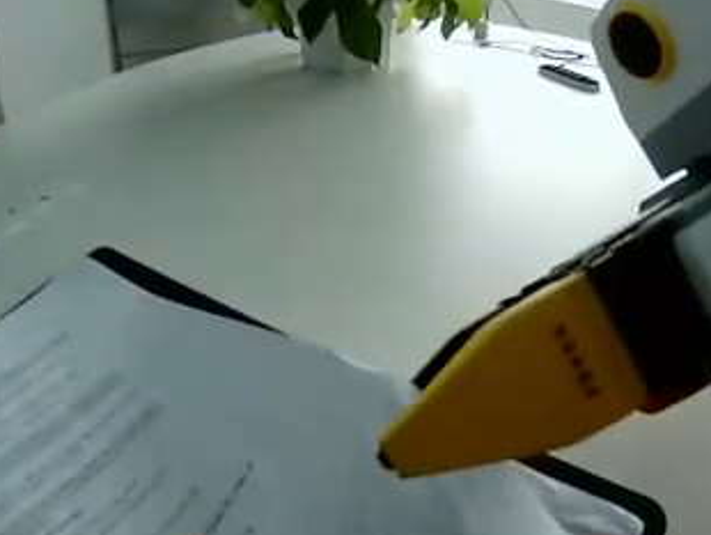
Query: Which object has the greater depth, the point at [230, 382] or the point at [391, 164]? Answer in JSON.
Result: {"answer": "point at [391, 164]"}
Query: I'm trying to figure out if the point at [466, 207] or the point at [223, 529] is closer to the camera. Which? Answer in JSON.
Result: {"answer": "point at [223, 529]"}
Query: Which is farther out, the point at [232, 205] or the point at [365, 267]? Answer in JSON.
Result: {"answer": "point at [232, 205]"}
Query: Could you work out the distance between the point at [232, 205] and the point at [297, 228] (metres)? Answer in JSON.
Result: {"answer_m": 0.058}
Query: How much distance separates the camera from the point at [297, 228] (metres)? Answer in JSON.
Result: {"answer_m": 0.279}
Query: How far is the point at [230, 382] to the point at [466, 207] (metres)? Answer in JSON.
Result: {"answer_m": 0.190}
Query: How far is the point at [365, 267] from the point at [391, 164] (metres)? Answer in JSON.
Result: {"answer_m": 0.139}
